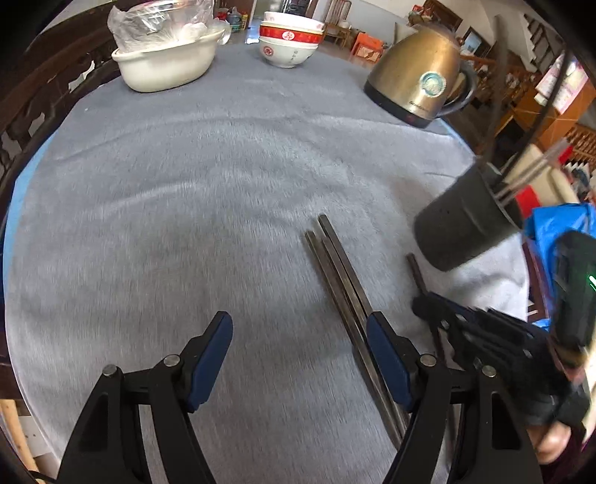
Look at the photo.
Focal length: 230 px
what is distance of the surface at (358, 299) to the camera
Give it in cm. approx. 16.4 cm
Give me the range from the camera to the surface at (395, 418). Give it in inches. approx. 5.3 in
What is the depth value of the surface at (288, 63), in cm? approx. 31.4 cm
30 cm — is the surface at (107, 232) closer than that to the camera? yes
